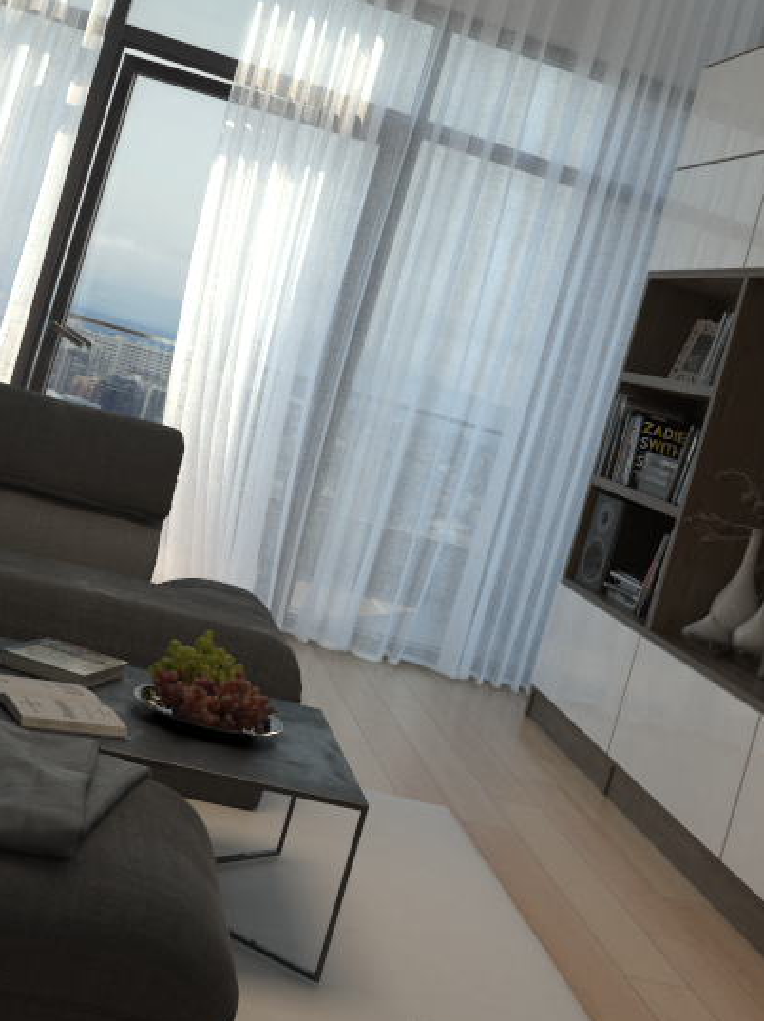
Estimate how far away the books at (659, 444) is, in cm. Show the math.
Opposite edges: (643, 412), (632, 485)
Real size: about 26.0 cm
Size in pixels = sqrt((643 - 632)^2 + (485 - 412)^2) = 74 px
Focal length: about 1690 px
Depth = focal length * real size / size in pixels = 1690 * 26.0 / 74 = 593.8 cm
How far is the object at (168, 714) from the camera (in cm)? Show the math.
Opposite edges: (134, 698), (283, 728)
Real size: about 29.2 cm
Size in pixels = sqrt((283 - 134)^2 + (728 - 698)^2) = 152 px
Depth = focal length * real size / size in pixels = 1690 * 29.2 / 152 = 324.7 cm
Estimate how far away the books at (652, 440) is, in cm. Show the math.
Opposite edges: (651, 414), (628, 485)
Real size: about 27.0 cm
Size in pixels = sqrt((651 - 628)^2 + (485 - 414)^2) = 75 px
Depth = focal length * real size / size in pixels = 1690 * 27.0 / 75 = 608.4 cm
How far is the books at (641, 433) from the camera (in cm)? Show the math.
Opposite edges: (656, 411), (627, 485)
Real size: about 29.0 cm
Size in pixels = sqrt((656 - 627)^2 + (485 - 411)^2) = 79 px
Depth = focal length * real size / size in pixels = 1690 * 29.0 / 79 = 620.4 cm
